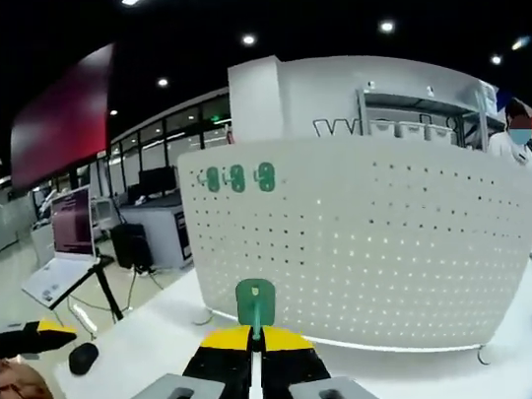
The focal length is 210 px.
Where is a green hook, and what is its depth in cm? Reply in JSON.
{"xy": [255, 301], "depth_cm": 12.6}
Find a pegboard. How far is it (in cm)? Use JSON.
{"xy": [362, 252], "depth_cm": 27.7}
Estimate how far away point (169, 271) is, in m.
2.254
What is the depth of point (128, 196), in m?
2.400
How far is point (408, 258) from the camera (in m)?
0.245
